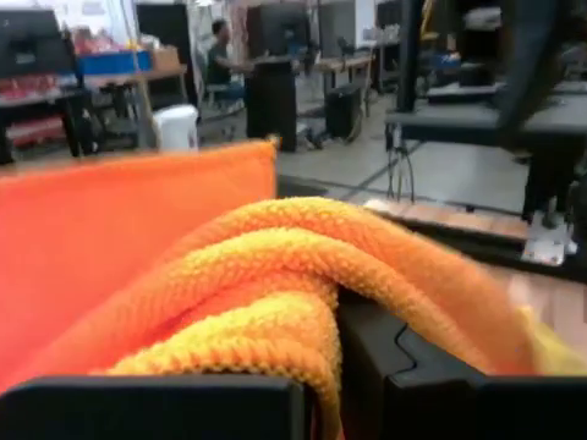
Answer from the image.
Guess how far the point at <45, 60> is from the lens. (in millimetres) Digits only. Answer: 2897
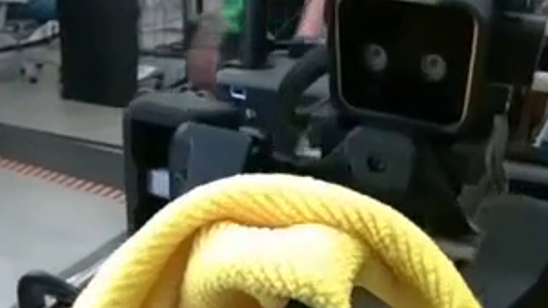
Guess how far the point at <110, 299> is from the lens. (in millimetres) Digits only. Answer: 102
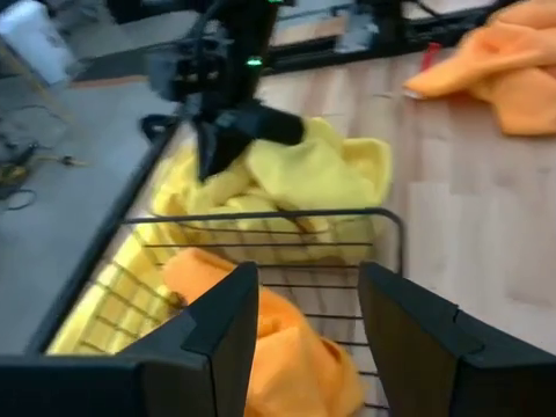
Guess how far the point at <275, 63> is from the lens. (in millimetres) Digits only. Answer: 702
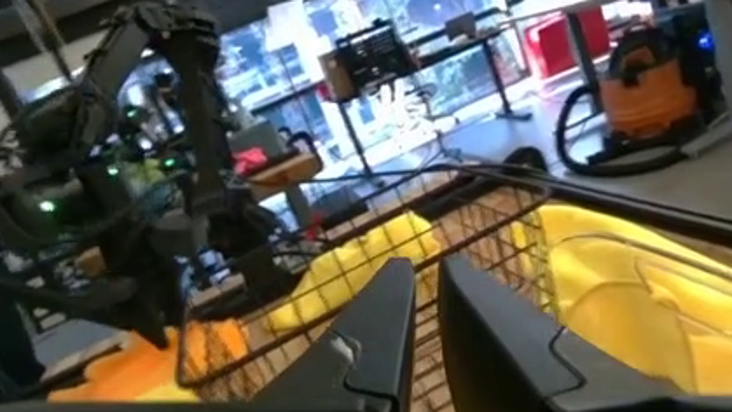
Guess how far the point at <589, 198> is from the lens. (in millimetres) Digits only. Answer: 617
